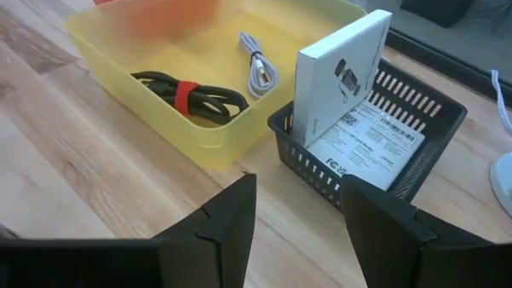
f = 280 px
> would 10 cm of forward travel leave the gripper short of the black basket at 426,118
Answer yes or no.
Yes
> In the direction the fingers point, how far is the yellow bin at 129,32 ahead of the jaws, in cm? Digits only.
21.1
> The yellow bin at 129,32: lateral and vertical shift needed to align the TCP, in cm?
left 16.3, up 5.6
> Is the black basket at 426,118 located at the right of the gripper, in this picture? Answer yes or no.
Yes
> What's the offset between my fingertips and the white box at 341,76, per axis of my own frame, in cm?
right 4.3, up 2.3, forward 12.9
